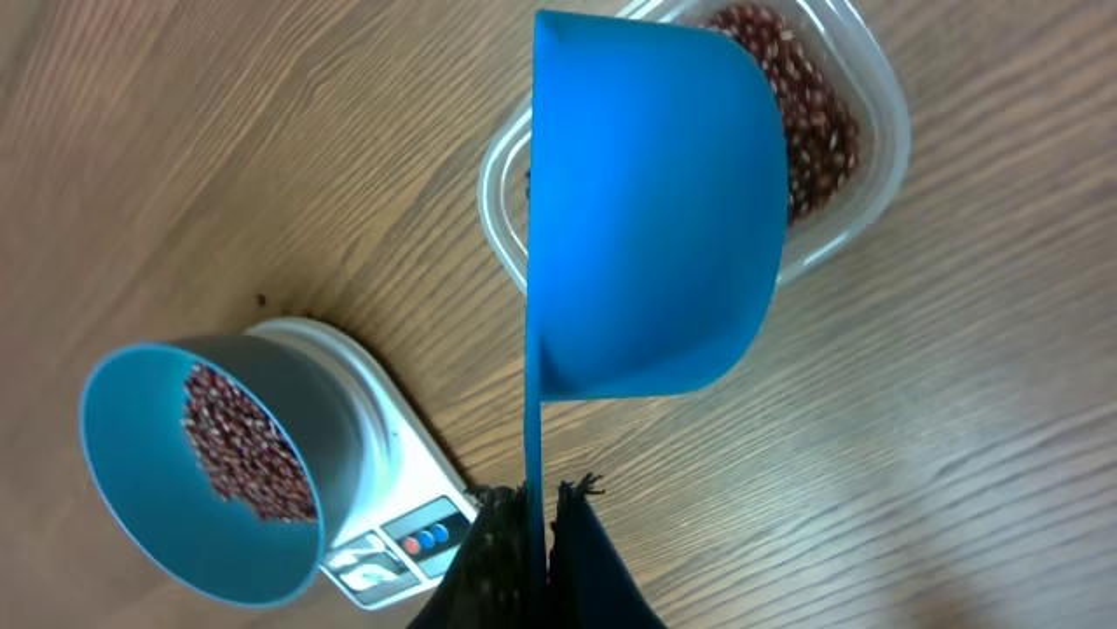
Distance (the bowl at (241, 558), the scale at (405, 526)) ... 103 millimetres
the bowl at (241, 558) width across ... 165 millimetres
